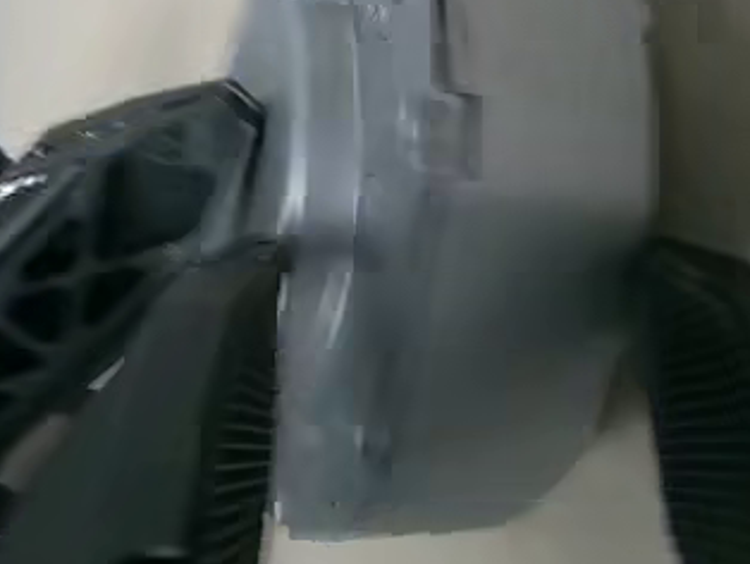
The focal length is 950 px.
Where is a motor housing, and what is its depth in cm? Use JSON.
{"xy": [533, 185], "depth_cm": 8.9}
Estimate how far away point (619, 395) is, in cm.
10.7
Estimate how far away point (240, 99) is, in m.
0.119
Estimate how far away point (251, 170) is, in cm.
12.0
